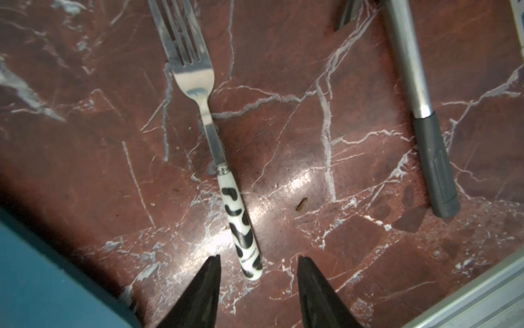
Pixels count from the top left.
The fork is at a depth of 10.7 centimeters.
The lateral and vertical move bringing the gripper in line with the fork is 4.5 centimeters left and 9.8 centimeters up.
